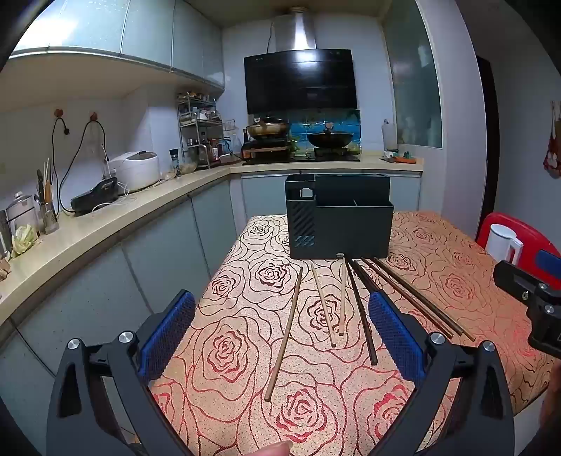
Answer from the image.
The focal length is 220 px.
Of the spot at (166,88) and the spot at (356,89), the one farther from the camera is the spot at (356,89).
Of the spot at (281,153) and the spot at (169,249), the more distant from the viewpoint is the spot at (281,153).
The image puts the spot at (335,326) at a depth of 27 cm.
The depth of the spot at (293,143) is 166 cm.
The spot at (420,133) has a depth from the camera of 102 cm.
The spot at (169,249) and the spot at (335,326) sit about 70 cm from each other.
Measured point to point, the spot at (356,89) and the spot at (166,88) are 142 cm apart.
